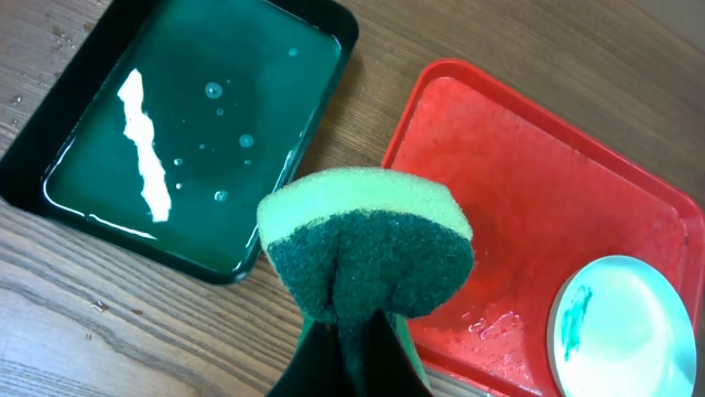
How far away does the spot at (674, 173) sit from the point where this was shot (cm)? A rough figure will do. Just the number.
45
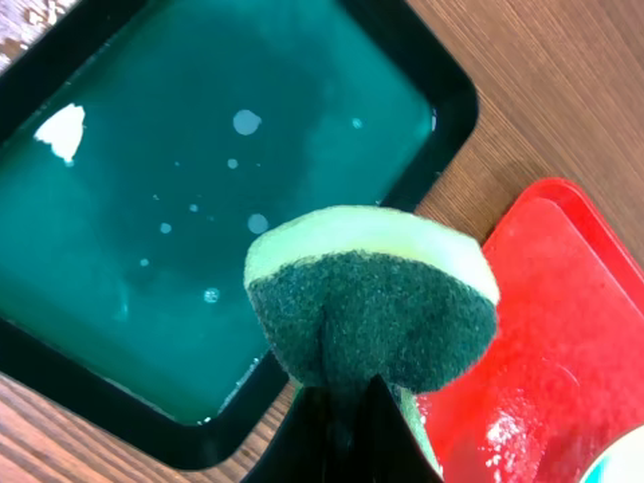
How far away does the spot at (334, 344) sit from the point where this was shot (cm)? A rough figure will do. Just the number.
8
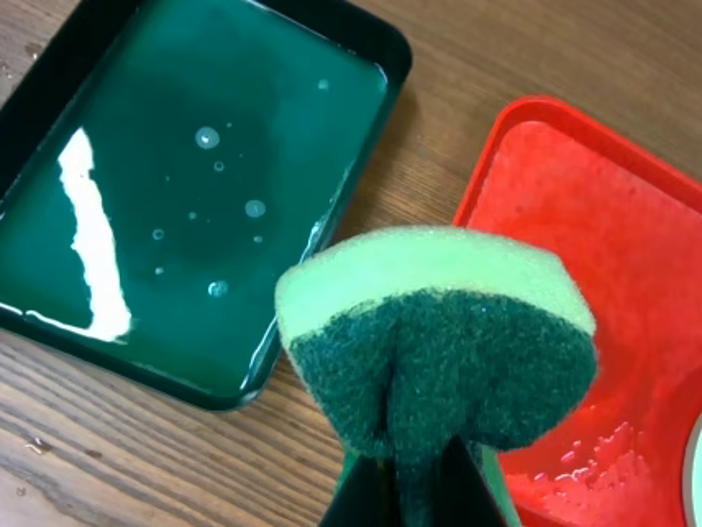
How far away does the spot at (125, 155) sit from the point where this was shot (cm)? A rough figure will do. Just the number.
34
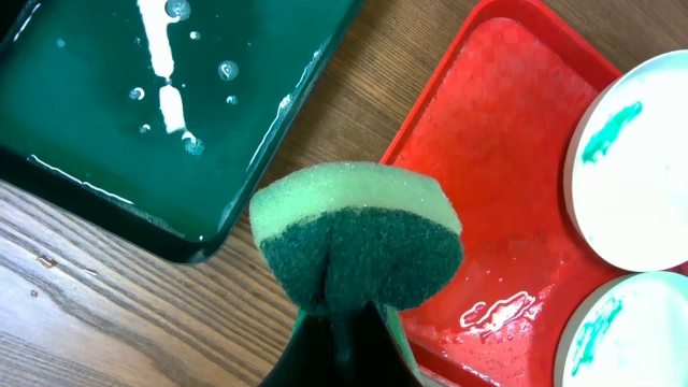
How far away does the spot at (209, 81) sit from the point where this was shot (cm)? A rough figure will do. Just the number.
24
